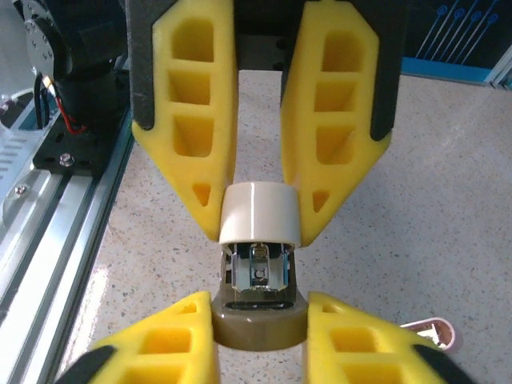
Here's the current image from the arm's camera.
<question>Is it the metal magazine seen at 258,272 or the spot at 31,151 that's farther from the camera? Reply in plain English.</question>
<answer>Of the metal magazine seen at 258,272 and the spot at 31,151, the one sitting further away is the spot at 31,151.</answer>
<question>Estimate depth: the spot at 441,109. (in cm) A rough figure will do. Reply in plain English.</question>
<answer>The distance between the lens and the spot at 441,109 is 54 centimetres.</answer>
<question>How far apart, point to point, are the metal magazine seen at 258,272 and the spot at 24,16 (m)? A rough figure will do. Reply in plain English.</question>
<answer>From the metal magazine seen at 258,272 to the spot at 24,16 it is 0.35 metres.</answer>
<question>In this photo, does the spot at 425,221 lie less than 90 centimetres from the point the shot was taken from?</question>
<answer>Yes.</answer>
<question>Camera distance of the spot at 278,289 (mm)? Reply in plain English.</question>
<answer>The camera is separated from the spot at 278,289 by 79 millimetres.</answer>
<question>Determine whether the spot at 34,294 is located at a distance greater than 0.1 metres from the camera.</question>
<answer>Yes.</answer>
